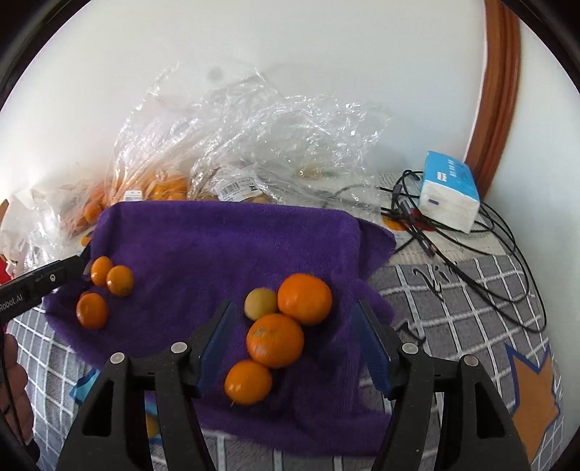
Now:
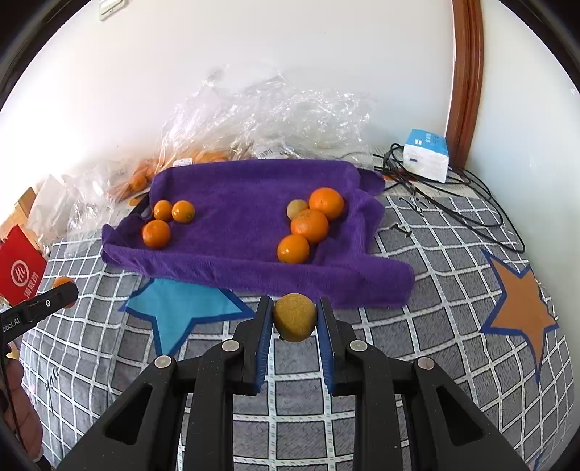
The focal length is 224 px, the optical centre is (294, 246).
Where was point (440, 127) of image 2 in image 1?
[460, 148]
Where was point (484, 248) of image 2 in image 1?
[508, 342]
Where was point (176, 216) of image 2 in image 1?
[112, 288]
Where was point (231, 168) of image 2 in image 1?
[184, 212]
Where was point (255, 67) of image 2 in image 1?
[226, 63]
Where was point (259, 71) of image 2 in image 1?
[230, 70]
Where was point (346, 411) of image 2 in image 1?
out of view
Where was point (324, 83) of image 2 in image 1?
[318, 85]
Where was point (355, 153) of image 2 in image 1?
[355, 186]
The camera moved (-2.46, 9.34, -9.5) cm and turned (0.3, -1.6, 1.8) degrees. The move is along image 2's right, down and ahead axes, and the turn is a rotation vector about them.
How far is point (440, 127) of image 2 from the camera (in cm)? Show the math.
In image 1: (460, 148)
Lens distortion: too large to triangulate
Depth by eye ≈ 42.2 cm
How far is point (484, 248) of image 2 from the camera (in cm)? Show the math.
In image 1: (508, 342)
Lens distortion: too large to triangulate
Depth by eye ≈ 22.5 cm
